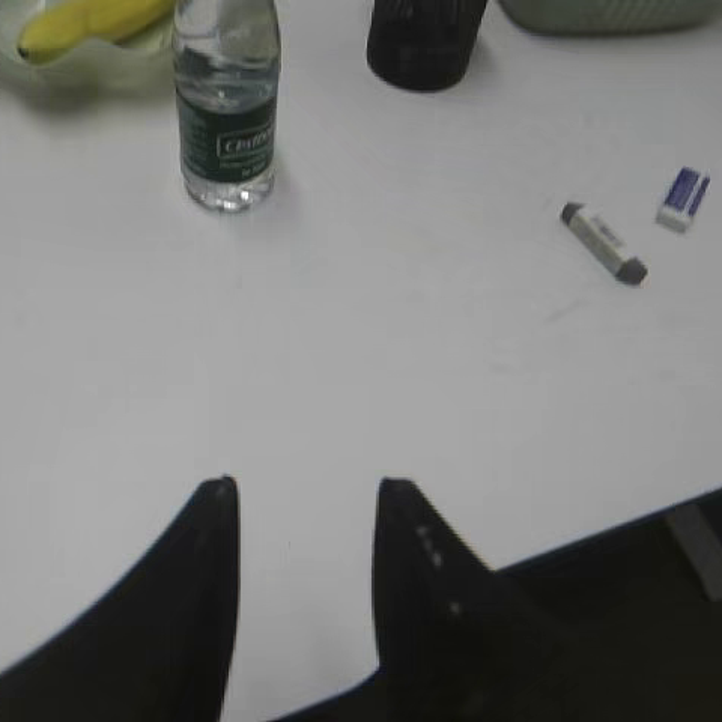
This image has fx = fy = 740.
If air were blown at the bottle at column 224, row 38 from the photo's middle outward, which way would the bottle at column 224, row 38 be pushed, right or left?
left

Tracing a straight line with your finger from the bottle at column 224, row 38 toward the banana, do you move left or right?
left

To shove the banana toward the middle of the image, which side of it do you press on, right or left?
left

